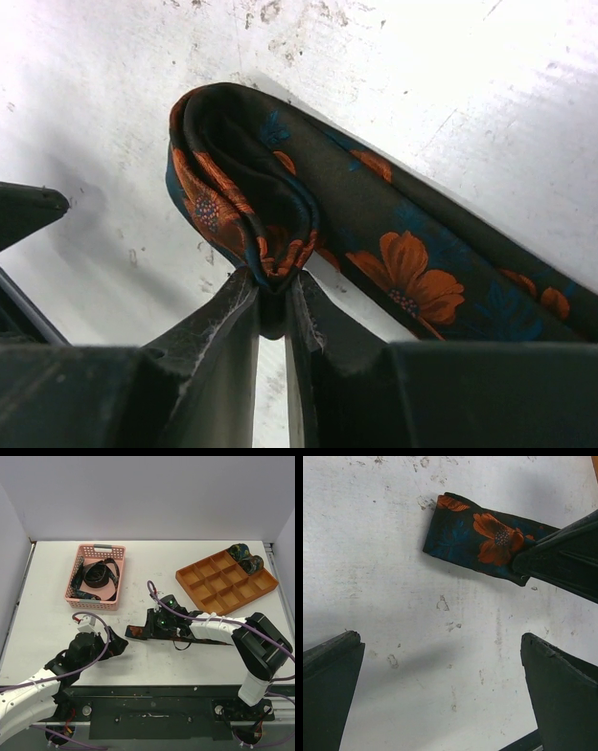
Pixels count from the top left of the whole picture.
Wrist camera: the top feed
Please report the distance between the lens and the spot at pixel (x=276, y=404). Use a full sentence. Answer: The distance between the lens and the spot at pixel (x=276, y=404) is 20.6 cm.
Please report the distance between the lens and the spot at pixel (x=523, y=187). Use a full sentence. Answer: The distance between the lens and the spot at pixel (x=523, y=187) is 13.4 cm.
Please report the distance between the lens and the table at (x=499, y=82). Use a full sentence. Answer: The distance between the lens and the table at (x=499, y=82) is 13.1 cm.
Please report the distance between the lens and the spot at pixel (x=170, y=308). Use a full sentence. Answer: The distance between the lens and the spot at pixel (x=170, y=308) is 23.1 cm.
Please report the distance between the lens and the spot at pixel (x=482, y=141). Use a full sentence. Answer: The distance between the lens and the spot at pixel (x=482, y=141) is 13.7 cm.
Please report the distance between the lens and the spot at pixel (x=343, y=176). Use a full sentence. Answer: The distance between the lens and the spot at pixel (x=343, y=176) is 15.2 cm.
